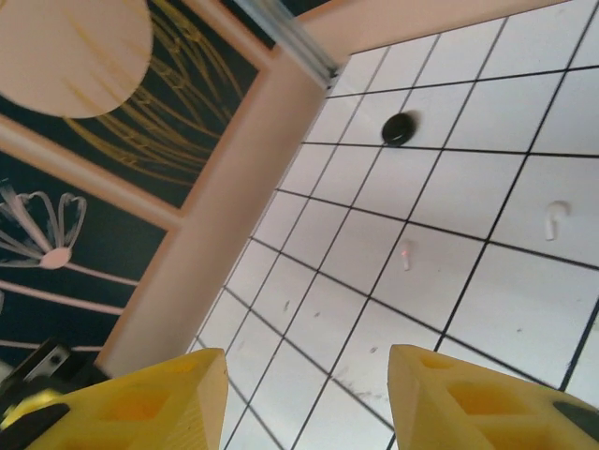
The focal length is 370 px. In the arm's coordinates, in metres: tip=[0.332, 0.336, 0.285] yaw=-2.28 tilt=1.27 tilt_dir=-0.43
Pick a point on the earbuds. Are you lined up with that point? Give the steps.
Earbuds: pixel (404, 256)
Where the gripper would land if lowered vertically: below the image
Error right in the image ≈ -0.082 m
Error up in the image ≈ 0.210 m
Image right, in the arm's axes = (cos(yaw), sin(yaw)) = (cos(-2.28), sin(-2.28)) = (-0.651, -0.759)
Image up, in the arm's axes = (-sin(yaw), cos(yaw)) = (0.759, -0.651)
Move = error right × image right + error up × image up = -0.082 × (-0.651, -0.759) + 0.210 × (0.759, -0.651) = (0.213, -0.074) m
Target = tip + move = (0.332, 0.336) + (0.213, -0.074) = (0.545, 0.262) m
Length of the move = √(0.213² + (-0.074)²) = 0.225 m
Lined up (within 0.02 m)? 0.225 ≥ 0.02, so no
